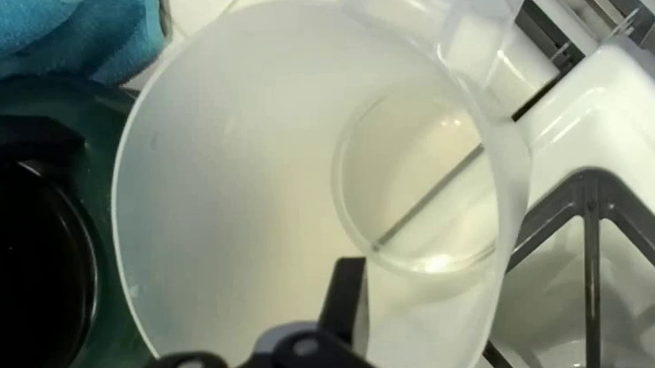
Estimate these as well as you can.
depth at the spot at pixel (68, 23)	41 centimetres
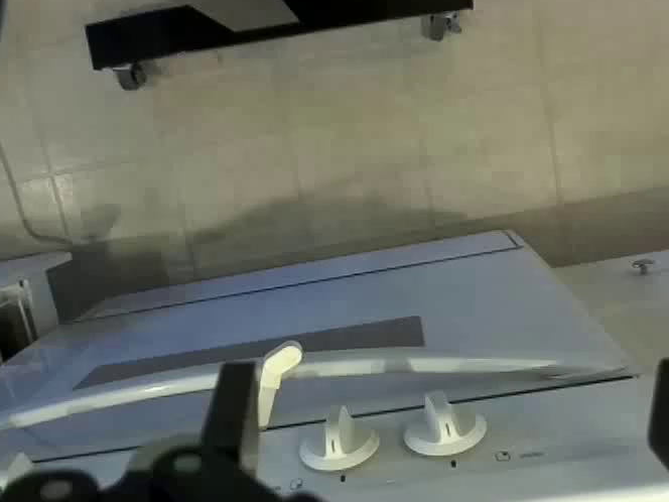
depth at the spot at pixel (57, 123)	137 centimetres
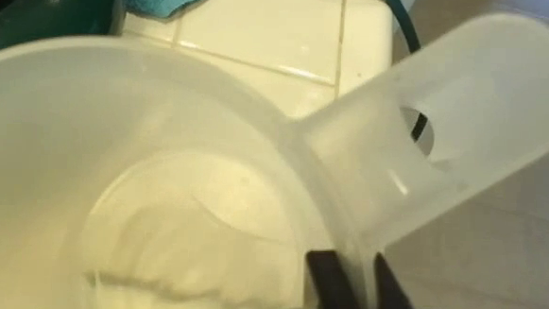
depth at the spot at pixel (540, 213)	170 centimetres
